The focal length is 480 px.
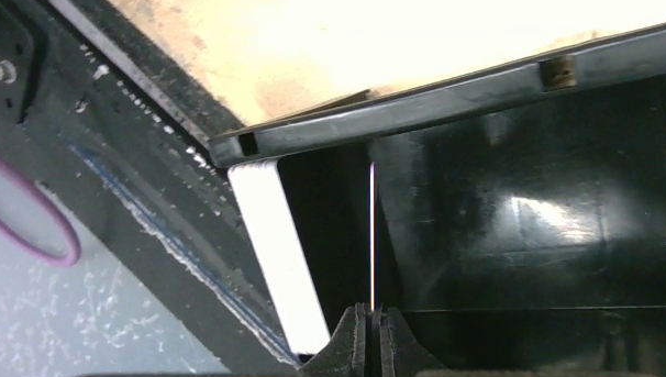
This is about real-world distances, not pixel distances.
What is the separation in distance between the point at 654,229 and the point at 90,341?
0.391m

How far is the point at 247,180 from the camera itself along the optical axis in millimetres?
179

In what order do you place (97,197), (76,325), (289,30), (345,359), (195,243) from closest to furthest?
(345,359) < (289,30) < (195,243) < (97,197) < (76,325)

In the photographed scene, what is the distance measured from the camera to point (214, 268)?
290 mm

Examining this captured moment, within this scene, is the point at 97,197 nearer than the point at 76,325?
Yes

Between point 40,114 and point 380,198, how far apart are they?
23.8 cm

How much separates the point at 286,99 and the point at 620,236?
15.8 centimetres

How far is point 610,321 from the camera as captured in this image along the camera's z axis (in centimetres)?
18.5

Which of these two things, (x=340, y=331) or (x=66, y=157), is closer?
(x=340, y=331)

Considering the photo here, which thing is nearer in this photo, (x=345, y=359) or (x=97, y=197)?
(x=345, y=359)

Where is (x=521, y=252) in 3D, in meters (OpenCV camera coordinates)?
(0.081, 0.027, 0.196)

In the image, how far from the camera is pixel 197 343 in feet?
1.047

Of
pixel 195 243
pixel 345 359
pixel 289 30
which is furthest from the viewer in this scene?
pixel 195 243

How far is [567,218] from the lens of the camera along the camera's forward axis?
0.182m

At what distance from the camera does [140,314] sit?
1.116ft

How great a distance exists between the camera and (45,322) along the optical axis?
408mm

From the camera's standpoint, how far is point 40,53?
302mm

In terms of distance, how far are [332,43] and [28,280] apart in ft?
1.096

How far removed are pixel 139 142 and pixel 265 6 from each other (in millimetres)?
119

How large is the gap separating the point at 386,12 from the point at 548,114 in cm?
7.7

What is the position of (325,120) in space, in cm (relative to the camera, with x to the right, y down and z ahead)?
(-0.2, -1.9, 13.6)

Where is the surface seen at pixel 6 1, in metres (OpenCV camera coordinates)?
(-0.189, -0.108, 0.302)

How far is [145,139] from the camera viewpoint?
0.287 metres
